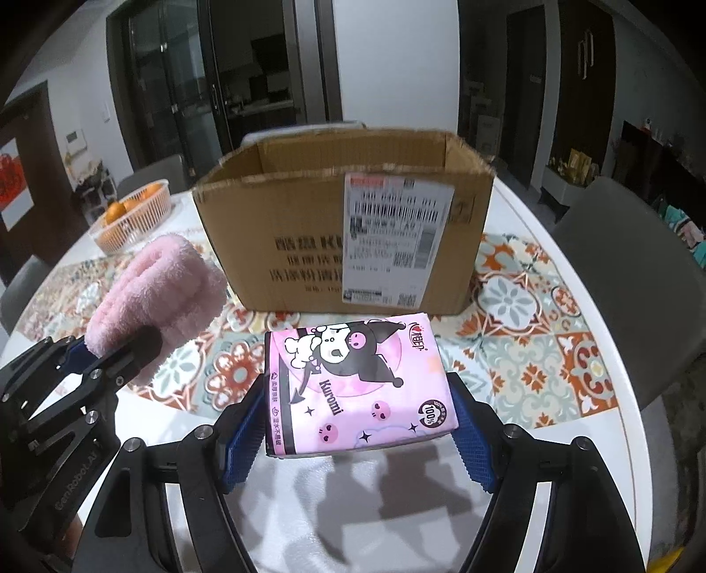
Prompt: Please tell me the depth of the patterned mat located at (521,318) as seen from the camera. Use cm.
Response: around 25 centimeters

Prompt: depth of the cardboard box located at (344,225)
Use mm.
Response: around 191 millimeters

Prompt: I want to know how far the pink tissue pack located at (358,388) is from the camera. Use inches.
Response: around 4 inches

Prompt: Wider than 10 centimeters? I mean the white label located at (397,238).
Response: no

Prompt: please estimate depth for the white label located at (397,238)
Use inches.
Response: around 8 inches

